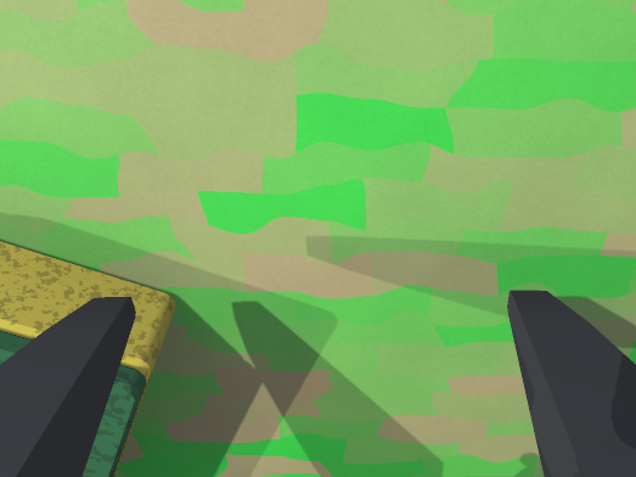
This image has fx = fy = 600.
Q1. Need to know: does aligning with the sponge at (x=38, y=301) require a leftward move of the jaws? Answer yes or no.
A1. Yes

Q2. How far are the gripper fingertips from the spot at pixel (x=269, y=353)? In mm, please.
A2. 54

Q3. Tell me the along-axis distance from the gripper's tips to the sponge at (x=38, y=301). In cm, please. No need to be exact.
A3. 1

